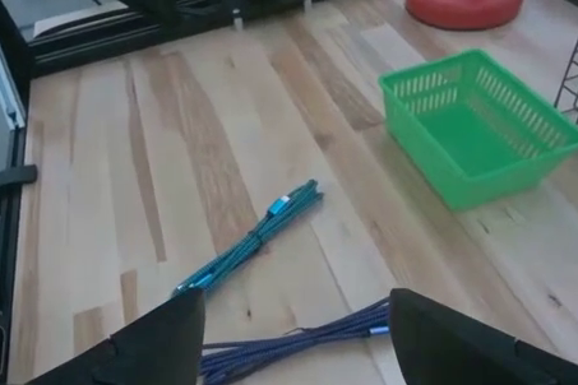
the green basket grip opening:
4.6 in
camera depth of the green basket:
16.4 in
